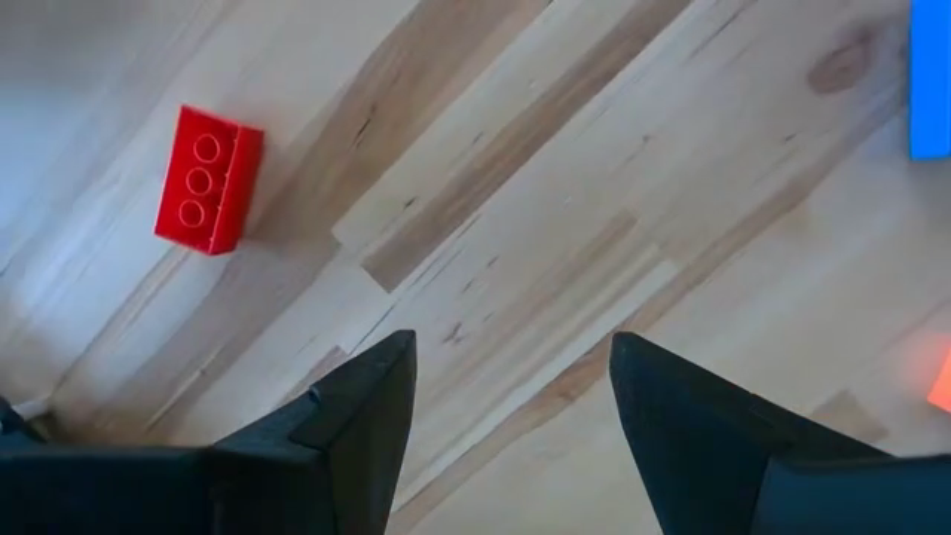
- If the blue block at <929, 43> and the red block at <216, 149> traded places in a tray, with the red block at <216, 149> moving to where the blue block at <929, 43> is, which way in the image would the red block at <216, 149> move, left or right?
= right
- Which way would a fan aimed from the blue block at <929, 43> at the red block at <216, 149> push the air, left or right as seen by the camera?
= left
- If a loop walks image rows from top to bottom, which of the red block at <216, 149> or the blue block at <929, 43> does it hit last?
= the red block
